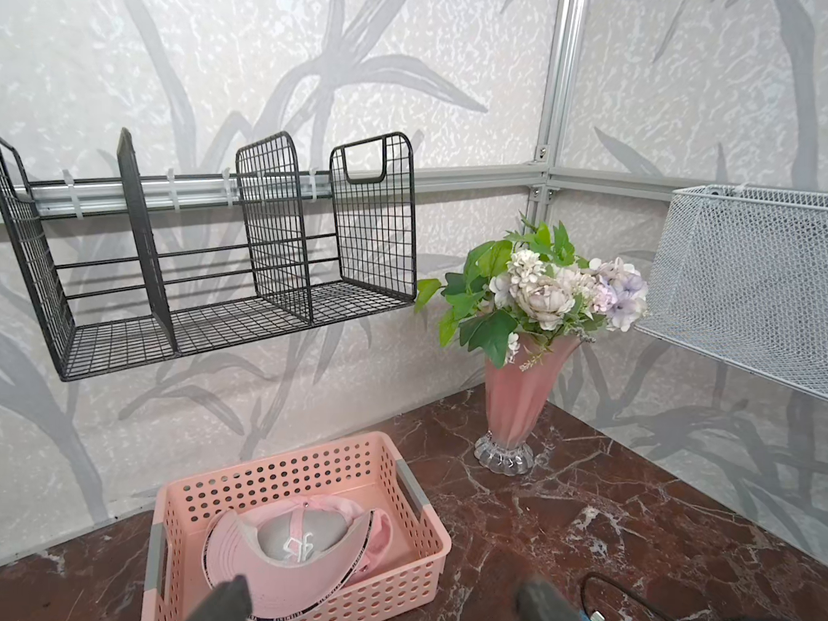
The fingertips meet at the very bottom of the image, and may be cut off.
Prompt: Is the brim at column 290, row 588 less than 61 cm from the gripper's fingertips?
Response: Yep.

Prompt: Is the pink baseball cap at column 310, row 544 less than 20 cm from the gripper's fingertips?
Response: Nope.

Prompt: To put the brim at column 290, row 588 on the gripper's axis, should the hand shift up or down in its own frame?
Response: Down.

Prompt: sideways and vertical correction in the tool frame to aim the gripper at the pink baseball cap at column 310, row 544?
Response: Left: 7.9 cm / down: 29.6 cm.

